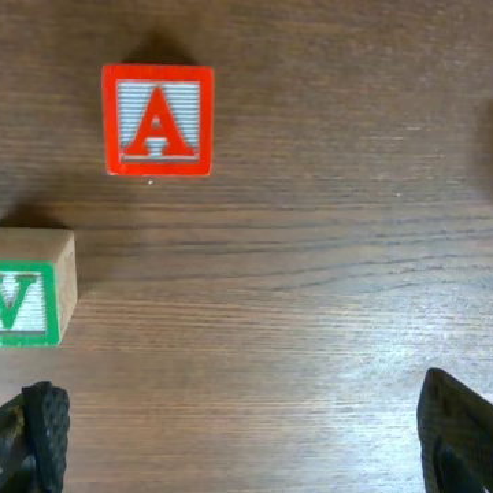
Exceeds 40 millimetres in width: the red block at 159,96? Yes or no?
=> No.
